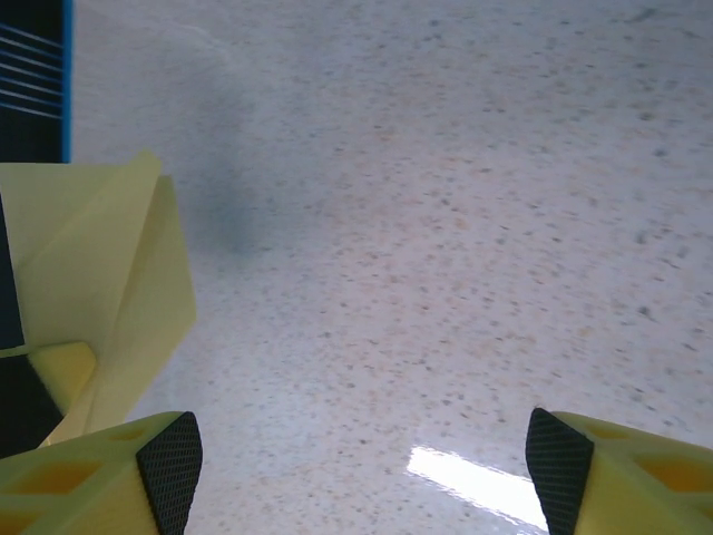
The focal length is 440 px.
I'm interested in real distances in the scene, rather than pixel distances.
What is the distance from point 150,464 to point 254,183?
0.307 m

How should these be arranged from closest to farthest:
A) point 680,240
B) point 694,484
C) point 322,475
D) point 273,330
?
1. point 694,484
2. point 680,240
3. point 322,475
4. point 273,330

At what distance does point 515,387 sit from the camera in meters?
0.222

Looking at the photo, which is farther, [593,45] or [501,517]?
[501,517]

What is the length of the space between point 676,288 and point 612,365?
0.042m

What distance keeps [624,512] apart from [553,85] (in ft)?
0.668

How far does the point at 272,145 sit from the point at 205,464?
0.294 meters

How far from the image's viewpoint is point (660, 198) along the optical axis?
184mm

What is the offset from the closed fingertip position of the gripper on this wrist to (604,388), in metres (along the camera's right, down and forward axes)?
(0.111, 0.018, 0.104)

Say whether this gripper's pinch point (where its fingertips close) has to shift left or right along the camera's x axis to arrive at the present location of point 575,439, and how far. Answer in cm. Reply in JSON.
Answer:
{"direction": "right", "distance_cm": 3.6}

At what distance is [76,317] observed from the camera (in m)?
0.242

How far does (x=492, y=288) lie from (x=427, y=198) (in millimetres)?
65

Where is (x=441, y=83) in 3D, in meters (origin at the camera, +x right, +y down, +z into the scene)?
(0.048, -0.109, 0.250)

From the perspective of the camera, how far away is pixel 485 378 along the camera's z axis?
9.17 inches

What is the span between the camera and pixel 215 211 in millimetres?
394

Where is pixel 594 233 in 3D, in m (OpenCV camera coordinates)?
(0.109, -0.018, 0.200)

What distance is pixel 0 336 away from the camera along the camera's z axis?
0.744 ft

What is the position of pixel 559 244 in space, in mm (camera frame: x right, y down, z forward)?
(97, -13, 210)

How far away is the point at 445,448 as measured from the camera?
0.248 meters

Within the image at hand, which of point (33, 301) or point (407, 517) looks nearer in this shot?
point (33, 301)

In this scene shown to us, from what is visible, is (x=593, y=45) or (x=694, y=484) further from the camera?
(x=593, y=45)

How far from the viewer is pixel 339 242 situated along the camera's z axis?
29.9cm

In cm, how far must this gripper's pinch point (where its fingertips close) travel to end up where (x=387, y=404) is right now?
18.7

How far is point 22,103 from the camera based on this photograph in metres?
0.640

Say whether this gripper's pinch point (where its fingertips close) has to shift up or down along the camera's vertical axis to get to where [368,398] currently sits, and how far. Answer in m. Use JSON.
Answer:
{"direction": "down", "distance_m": 0.047}

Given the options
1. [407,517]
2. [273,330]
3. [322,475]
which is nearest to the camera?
[407,517]

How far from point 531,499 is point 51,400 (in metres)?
0.241
